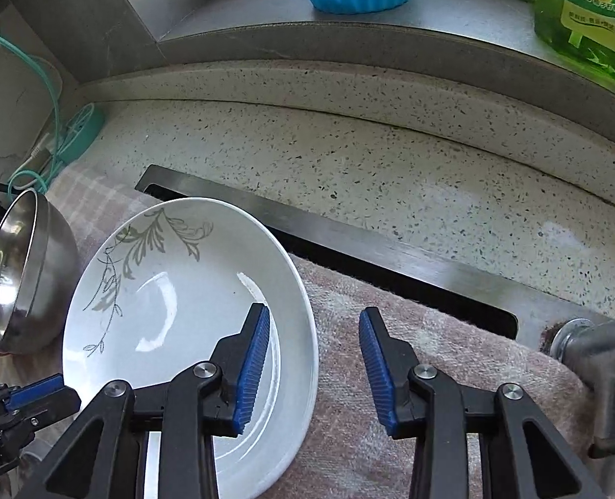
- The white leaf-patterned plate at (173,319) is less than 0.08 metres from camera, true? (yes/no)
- no
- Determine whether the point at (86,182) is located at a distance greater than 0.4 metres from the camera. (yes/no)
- no
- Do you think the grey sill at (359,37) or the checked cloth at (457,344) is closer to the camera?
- the checked cloth
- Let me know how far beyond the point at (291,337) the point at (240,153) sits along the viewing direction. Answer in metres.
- 0.118 metres
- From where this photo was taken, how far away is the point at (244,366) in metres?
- 0.085 metres
